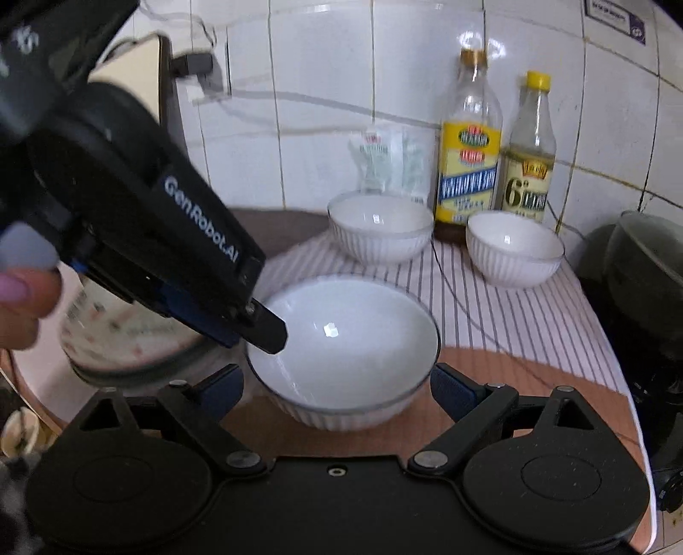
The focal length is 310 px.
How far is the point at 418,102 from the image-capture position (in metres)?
0.365

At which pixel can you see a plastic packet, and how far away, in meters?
(390, 160), 0.398 meters

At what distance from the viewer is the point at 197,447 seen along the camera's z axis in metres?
0.061

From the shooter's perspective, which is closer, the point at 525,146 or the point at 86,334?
the point at 86,334

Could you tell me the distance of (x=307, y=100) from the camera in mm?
402

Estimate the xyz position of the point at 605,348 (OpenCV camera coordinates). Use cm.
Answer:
(27.1, 5.3, 23.5)

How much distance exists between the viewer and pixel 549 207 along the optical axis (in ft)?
1.283

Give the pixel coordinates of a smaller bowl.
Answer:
(512, 246)

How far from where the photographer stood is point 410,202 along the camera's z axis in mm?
371

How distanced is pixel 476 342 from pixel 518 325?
0.056m

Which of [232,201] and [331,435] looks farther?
[232,201]

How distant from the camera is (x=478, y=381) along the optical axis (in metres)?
0.224

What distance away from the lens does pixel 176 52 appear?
0.377 metres

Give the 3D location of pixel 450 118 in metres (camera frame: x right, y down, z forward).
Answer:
(0.135, -0.212, 0.320)

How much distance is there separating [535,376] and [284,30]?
52.3 centimetres

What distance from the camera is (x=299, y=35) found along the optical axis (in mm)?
339

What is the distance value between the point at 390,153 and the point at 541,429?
405mm

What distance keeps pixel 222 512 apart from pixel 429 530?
34mm
